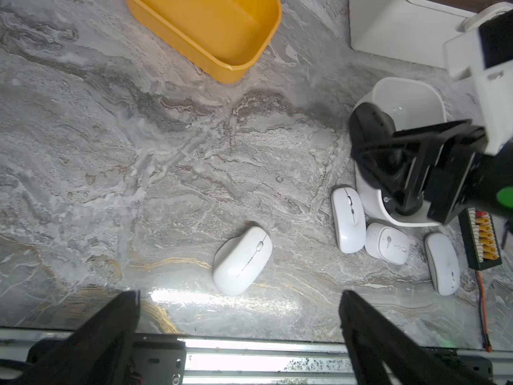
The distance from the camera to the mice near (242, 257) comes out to 324 millimeters.
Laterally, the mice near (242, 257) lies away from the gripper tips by 4 millimeters to the right.
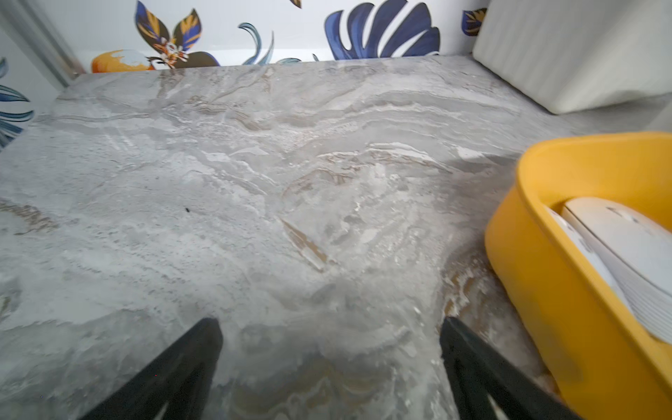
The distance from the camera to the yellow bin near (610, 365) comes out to 97 millimeters.
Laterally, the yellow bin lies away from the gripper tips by 115 millimeters to the right.
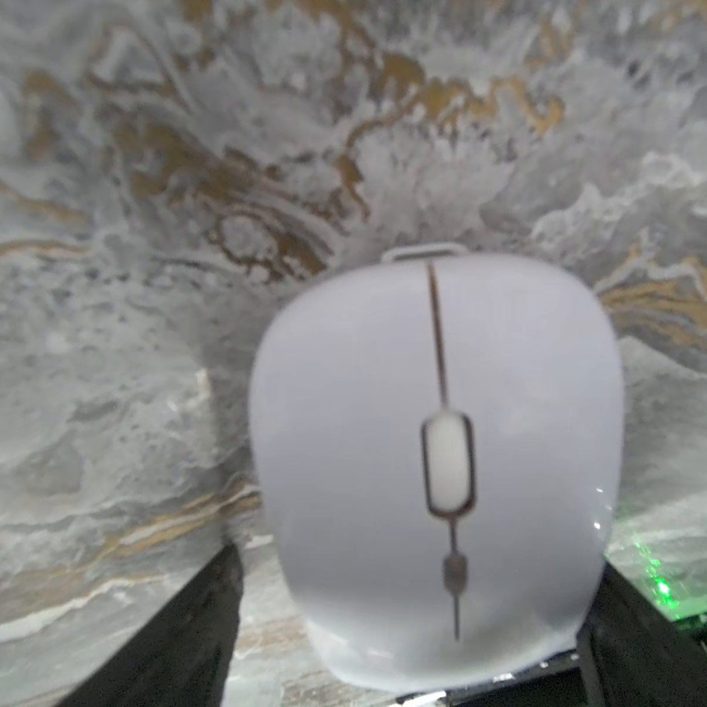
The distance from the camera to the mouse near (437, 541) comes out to 70 millimeters.
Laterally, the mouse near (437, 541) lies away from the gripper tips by 4 millimeters to the right.
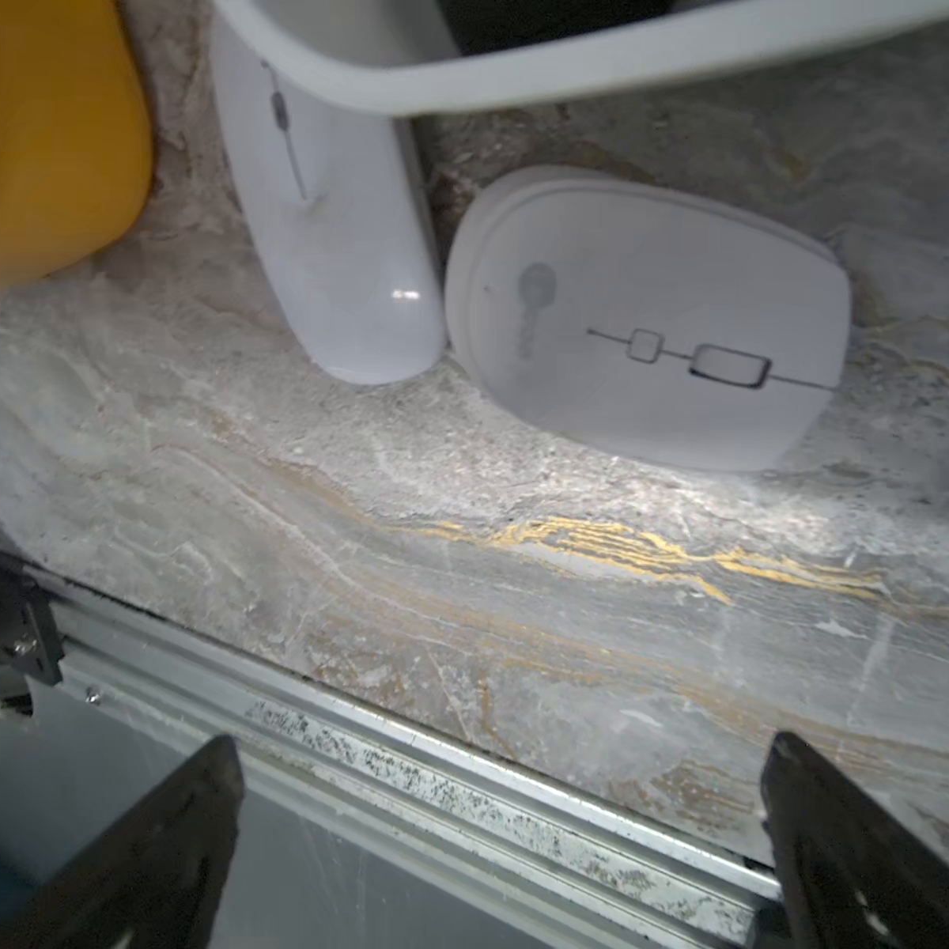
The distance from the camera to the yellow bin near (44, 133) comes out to 163 millimeters.
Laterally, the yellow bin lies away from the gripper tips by 144 millimeters to the left.
